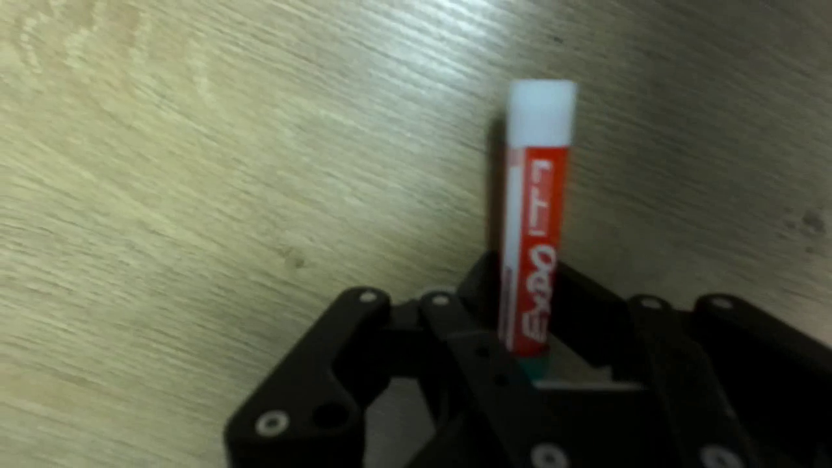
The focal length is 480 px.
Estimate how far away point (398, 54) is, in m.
0.157
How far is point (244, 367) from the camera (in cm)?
17.5
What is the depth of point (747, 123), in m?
0.161
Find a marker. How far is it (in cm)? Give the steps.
Location: (541, 98)
Endpoints: (503, 224), (560, 230)
Size in the image = sqrt((560 - 503)^2 + (230 - 224)^2) = 57 px
Real size ≈ 1.7 cm
Depth = focal length * real size / size in the image = 480 * 1.7 / 57 = 14.3 cm
